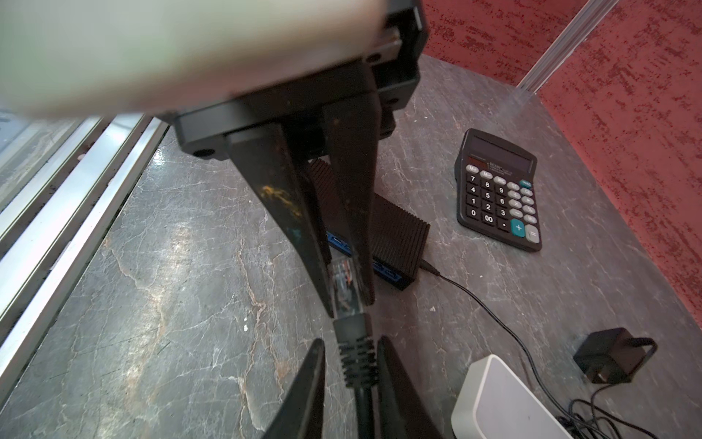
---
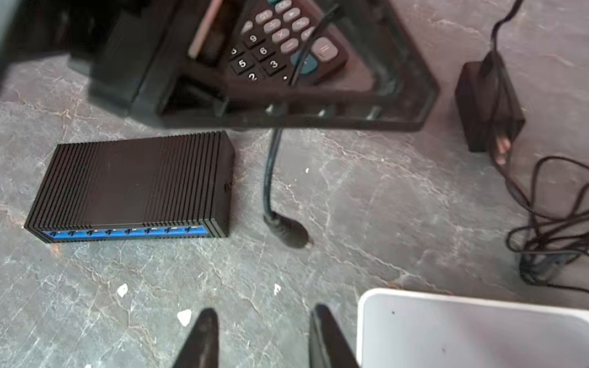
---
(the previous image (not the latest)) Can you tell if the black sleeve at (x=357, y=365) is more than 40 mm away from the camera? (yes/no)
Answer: yes
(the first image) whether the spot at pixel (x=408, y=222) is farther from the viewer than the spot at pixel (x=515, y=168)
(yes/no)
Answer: no
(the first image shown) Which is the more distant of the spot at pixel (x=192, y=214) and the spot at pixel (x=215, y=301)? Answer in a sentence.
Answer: The spot at pixel (x=192, y=214), it's more distant.
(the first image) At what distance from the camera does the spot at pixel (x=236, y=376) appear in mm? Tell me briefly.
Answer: 171 mm or so.
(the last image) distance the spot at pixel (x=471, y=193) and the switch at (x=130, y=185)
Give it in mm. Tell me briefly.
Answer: Roughly 230 mm.
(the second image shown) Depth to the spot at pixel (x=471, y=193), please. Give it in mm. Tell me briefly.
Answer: Roughly 259 mm from the viewpoint.
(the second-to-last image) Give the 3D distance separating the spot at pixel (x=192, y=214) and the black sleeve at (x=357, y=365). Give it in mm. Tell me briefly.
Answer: 202 mm or so.
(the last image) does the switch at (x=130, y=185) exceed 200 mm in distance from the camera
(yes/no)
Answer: yes
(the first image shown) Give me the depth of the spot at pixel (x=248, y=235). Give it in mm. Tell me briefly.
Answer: 226 mm, roughly.
